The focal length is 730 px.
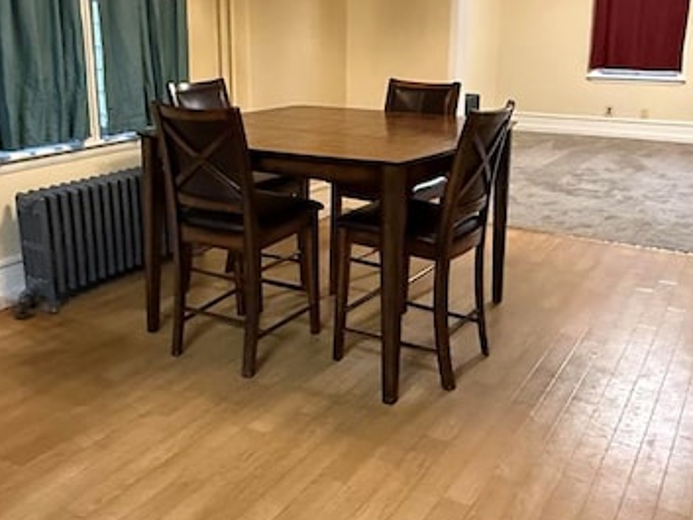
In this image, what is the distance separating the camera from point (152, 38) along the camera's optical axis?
3875 millimetres

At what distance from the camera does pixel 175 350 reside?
2.92 metres

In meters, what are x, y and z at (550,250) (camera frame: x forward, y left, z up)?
(4.30, -1.18, 0.06)

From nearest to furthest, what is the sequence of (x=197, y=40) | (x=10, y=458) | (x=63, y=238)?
(x=10, y=458) < (x=63, y=238) < (x=197, y=40)

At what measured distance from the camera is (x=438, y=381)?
275 centimetres

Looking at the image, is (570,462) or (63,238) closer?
(570,462)

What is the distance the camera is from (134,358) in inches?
114

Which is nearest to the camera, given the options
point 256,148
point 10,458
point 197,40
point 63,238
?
point 10,458

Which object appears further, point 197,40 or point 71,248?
point 197,40

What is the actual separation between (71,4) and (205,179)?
1.40 meters

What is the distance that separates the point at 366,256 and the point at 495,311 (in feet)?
3.10

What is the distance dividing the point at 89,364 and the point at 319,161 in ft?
3.96

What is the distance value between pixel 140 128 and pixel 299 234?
56.3 inches

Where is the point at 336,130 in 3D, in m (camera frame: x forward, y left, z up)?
(3.04, 0.04, 0.55)

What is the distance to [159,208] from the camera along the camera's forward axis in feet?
9.79

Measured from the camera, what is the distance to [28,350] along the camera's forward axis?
9.69 ft

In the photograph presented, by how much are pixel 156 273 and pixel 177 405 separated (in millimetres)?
683

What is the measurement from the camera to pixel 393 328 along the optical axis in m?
2.53

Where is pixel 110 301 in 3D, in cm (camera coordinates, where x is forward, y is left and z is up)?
(346, 112, -19)

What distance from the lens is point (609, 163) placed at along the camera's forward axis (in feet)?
21.9

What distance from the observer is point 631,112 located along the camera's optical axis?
26.3 feet

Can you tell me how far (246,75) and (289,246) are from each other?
1232 mm

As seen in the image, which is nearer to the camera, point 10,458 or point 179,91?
point 10,458
